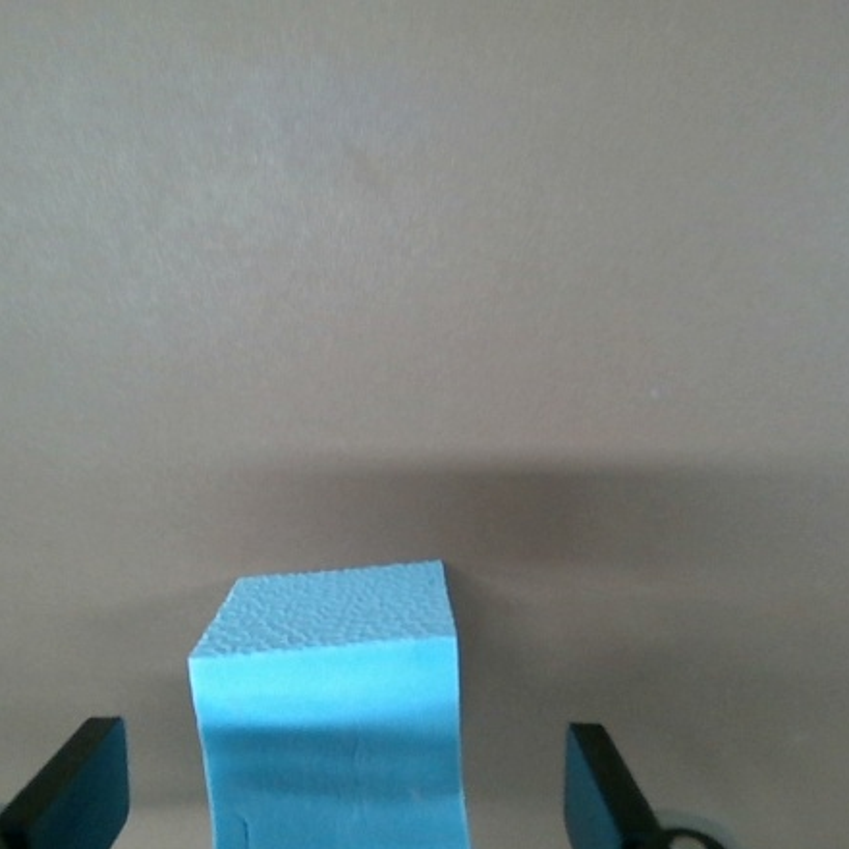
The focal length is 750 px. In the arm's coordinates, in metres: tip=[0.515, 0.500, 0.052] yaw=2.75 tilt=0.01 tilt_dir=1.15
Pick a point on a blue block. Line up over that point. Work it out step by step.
Blue block: at (334, 763)
Spot straight below the gripper: (353, 737)
Offset right in the picture ≈ -0.003 m
Offset up in the picture ≈ -0.002 m
Picture right, in the arm's axes = (cos(yaw), sin(yaw)) = (cos(2.75), sin(2.75)) = (-0.924, 0.382)
Picture up, in the arm's axes = (-sin(yaw), cos(yaw)) = (-0.382, -0.924)
Move = offset right × picture right + offset up × picture up = -0.003 × (-0.924, 0.382) + (-0.002) × (-0.382, -0.924) = (0.004, 0.001) m
Goal = tip + move = (0.515, 0.500) + (0.004, 0.001) = (0.519, 0.501) m
Length of the move = √(0.004² + 0.001²) = 0.004 m
Lined up already (within 0.02 m)? 0.004 < 0.02, so yes
